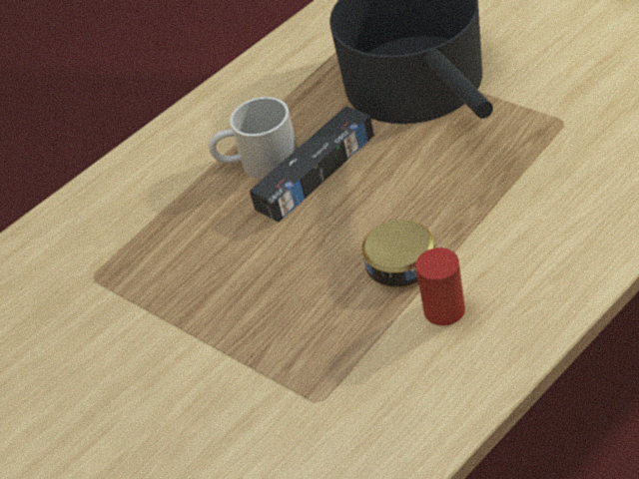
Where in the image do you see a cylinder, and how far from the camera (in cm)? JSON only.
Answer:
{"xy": [440, 286], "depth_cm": 125.2}

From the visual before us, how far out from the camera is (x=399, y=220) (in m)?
1.378

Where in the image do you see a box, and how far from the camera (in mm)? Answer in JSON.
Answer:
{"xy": [312, 164], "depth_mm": 1474}

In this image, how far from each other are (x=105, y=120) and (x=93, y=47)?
1.061 feet

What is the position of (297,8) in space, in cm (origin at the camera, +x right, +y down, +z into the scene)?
(-5.8, -59.8, 298.7)

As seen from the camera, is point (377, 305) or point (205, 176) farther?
point (205, 176)

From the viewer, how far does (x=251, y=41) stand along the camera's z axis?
292.0 cm

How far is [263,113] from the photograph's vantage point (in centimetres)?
153.9

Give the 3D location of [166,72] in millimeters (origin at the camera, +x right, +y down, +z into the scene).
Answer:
(-384, -419, 2890)

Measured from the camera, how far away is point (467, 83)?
1.376 m

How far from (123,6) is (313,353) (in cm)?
205.7

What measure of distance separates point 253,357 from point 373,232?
0.685 ft

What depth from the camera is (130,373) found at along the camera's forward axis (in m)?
1.331

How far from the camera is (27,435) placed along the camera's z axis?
1294 millimetres

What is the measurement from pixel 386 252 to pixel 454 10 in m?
0.446

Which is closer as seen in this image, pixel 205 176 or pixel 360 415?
pixel 360 415

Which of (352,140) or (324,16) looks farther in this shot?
(324,16)

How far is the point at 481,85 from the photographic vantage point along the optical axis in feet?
5.197

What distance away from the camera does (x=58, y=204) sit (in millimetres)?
1565
